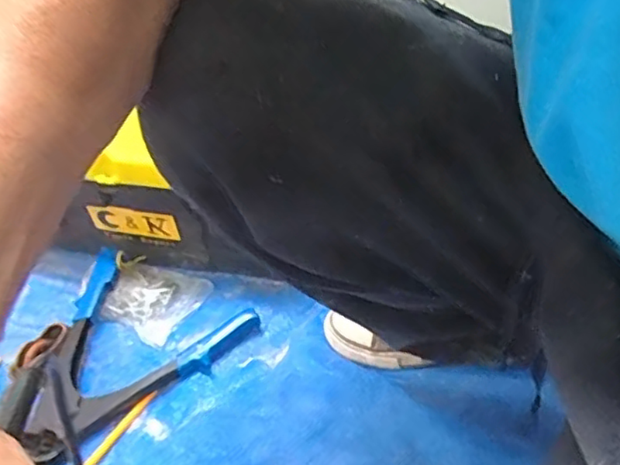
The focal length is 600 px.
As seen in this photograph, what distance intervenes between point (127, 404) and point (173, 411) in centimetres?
4.6

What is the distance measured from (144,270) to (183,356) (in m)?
0.138

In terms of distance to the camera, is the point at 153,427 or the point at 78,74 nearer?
the point at 78,74

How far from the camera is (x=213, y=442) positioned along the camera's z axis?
599 mm

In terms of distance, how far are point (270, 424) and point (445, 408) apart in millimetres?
172

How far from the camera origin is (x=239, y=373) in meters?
0.661

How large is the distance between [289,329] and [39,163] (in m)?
0.481

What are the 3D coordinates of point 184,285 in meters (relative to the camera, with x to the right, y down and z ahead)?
(-0.145, 0.063, 0.747)

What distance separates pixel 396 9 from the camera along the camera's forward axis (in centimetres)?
37.2

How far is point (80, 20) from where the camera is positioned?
0.248 meters

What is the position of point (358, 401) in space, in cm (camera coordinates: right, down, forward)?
(5.0, 17.0, 61.0)

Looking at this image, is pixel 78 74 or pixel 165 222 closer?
pixel 78 74

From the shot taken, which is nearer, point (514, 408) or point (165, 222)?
point (514, 408)

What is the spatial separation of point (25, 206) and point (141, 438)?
0.450 m

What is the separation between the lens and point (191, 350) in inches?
26.73

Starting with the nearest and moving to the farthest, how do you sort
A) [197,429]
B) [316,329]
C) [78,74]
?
1. [78,74]
2. [197,429]
3. [316,329]

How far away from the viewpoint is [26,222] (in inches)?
9.10

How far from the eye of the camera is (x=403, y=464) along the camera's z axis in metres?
0.562

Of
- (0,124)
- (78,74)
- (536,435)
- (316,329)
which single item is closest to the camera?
(0,124)

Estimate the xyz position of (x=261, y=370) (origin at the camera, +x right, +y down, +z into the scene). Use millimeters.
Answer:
(-49, 147, 661)

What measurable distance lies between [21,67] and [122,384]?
0.499 meters

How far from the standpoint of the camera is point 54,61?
240 millimetres

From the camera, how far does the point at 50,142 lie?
0.788ft
